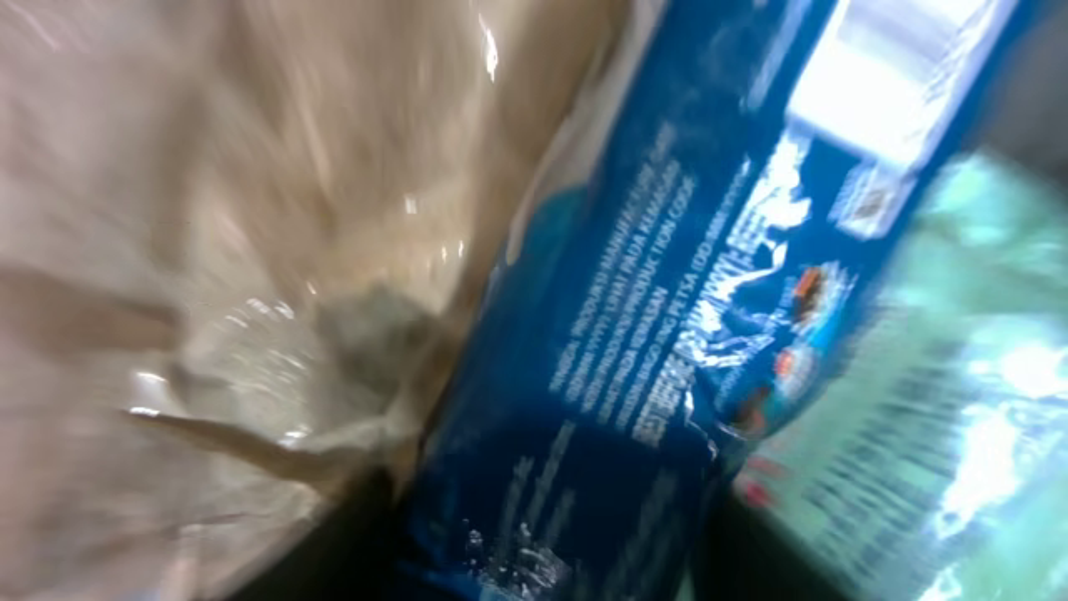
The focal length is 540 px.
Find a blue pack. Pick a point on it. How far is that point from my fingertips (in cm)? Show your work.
Where the fingertips would meet: at (530, 493), depth ≈ 9.5 cm
Blue pack: at (676, 299), depth ≈ 6.1 cm
Ahead = object depth − fingertip depth = 6.1 − 9.5 = -3.4 cm
Right of the fingertips ≈ 1.7 cm
Down from the fingertips ≈ -3.4 cm
Straight-line distance = √(ahead² + right² + down²) = √((-3.4)² + 1.7² + (-3.4)²) = 5.1 cm
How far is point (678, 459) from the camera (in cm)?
6.6
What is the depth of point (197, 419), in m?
0.082
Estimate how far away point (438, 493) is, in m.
0.070
